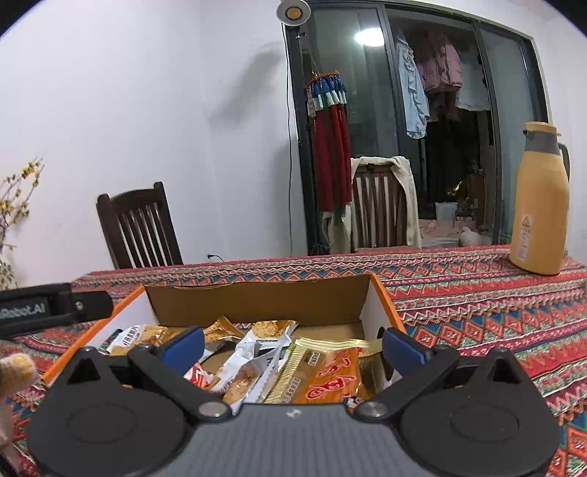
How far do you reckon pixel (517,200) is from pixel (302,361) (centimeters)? Roughly 54.4 centimeters in a straight line.
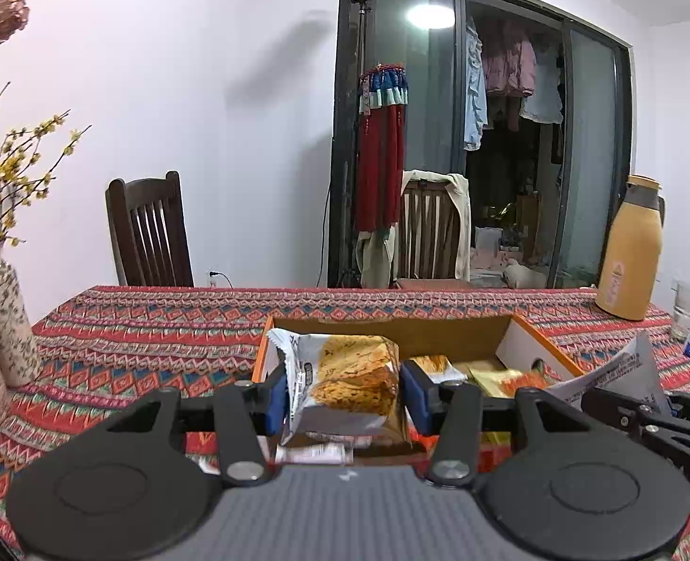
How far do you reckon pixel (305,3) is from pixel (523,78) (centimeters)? Roughly 175.3 centimeters in a straight line.
